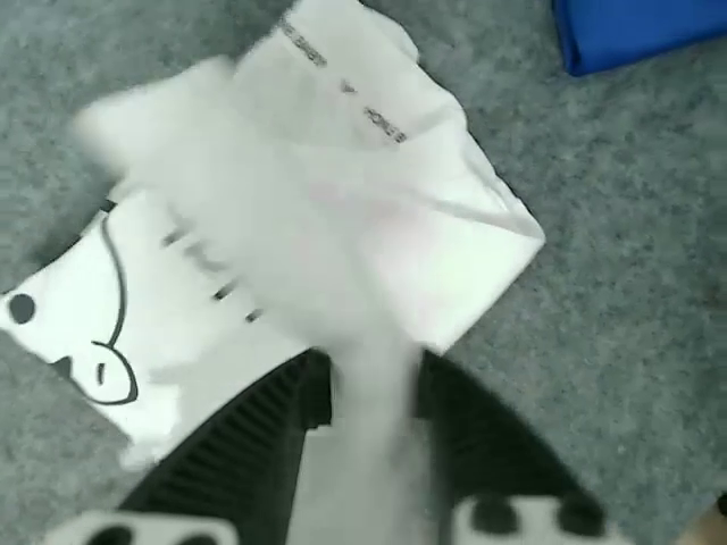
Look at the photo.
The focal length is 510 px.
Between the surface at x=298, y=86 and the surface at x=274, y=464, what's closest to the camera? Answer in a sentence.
Measured from the camera, the closer of the surface at x=298, y=86 and the surface at x=274, y=464 is the surface at x=274, y=464.
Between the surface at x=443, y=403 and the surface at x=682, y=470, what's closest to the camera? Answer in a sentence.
Measured from the camera, the closer of the surface at x=443, y=403 and the surface at x=682, y=470 is the surface at x=443, y=403.
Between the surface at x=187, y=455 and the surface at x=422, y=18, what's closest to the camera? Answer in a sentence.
Measured from the camera, the closer of the surface at x=187, y=455 and the surface at x=422, y=18 is the surface at x=187, y=455.
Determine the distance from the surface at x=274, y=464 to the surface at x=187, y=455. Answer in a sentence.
The direct distance between the surface at x=274, y=464 and the surface at x=187, y=455 works out to 1.5 cm.
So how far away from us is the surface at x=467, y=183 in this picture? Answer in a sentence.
The z-distance from the camera to the surface at x=467, y=183 is 17.6 cm.
